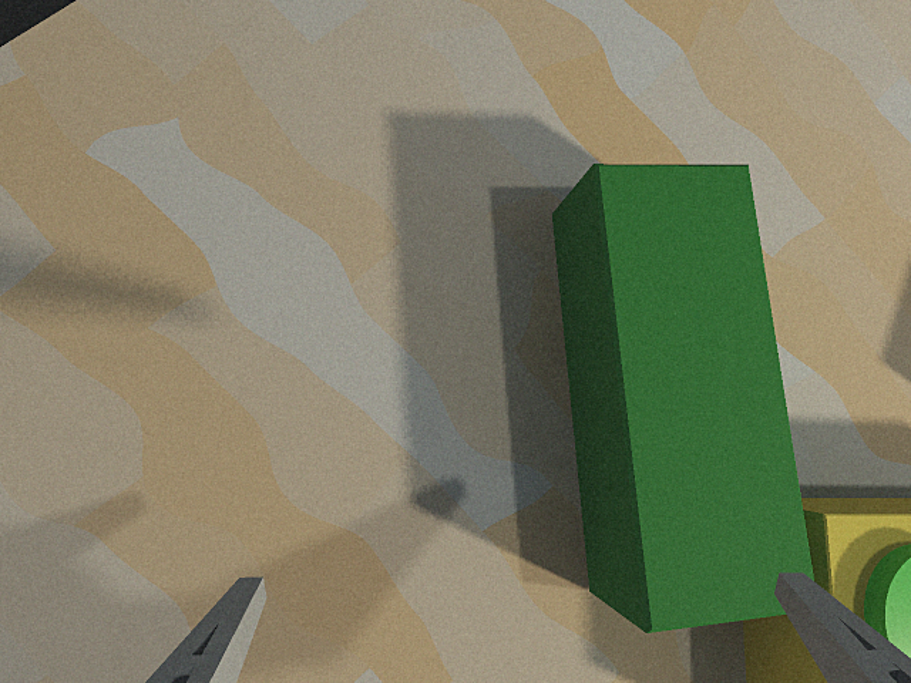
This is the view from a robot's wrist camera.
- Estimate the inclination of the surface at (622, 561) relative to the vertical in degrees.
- 0 deg
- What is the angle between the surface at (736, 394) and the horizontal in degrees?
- 0 deg
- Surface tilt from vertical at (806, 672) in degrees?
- 0 deg
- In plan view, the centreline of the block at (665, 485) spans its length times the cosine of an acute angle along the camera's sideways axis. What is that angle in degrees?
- 86 deg
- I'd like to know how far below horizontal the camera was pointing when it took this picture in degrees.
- 78 deg
